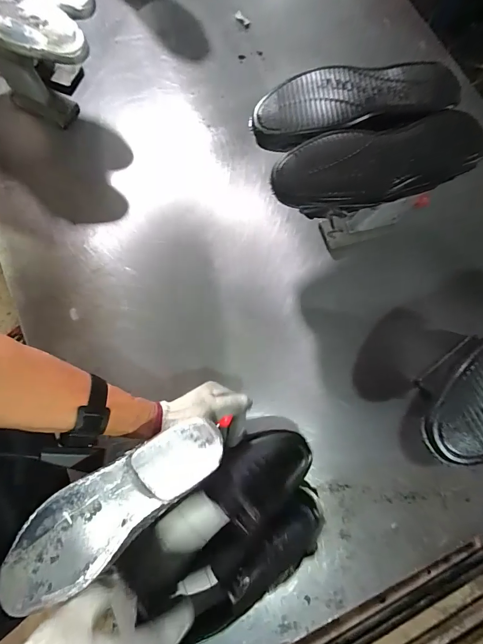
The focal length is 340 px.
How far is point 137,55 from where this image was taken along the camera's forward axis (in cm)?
74.4

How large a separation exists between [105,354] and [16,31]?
49.0cm

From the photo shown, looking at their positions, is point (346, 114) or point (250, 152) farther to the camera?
point (250, 152)

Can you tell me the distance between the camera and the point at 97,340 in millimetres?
561

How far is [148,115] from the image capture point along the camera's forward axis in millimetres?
712

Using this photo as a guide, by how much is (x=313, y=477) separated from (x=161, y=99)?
0.780 meters

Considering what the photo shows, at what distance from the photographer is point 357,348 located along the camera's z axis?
1.883ft

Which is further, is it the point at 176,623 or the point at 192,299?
the point at 192,299

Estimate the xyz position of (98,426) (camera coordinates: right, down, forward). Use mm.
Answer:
(-168, 124, 387)

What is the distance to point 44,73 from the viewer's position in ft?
2.315

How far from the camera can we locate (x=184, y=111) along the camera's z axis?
27.89 inches

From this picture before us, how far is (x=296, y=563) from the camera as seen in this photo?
0.460 m

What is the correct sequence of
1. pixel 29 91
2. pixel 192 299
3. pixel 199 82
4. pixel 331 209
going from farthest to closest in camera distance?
pixel 199 82 → pixel 29 91 → pixel 192 299 → pixel 331 209

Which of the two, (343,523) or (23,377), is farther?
(343,523)

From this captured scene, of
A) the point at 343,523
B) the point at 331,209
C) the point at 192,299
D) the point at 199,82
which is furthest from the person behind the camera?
the point at 199,82

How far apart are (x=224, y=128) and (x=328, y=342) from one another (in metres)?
0.473

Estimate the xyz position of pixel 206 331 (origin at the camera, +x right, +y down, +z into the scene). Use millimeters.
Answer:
(-61, 18, 579)

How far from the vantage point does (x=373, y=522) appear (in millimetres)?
498

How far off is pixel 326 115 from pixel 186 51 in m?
0.491

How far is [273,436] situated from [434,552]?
0.977ft

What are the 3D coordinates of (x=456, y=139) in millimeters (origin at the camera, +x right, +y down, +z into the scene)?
(270, -228, 449)

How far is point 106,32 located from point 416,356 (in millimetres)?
896

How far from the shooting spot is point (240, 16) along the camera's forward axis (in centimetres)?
78.8
